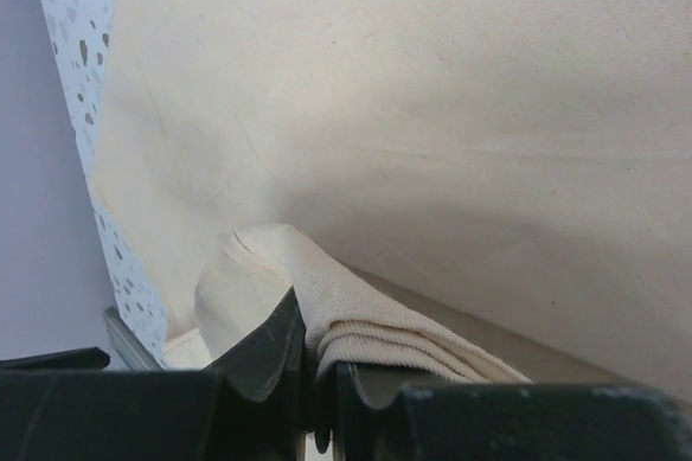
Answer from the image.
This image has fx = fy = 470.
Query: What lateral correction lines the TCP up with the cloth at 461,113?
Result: 47 mm to the right
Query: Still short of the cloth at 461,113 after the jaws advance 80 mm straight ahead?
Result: No
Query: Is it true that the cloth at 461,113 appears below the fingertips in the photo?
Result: No
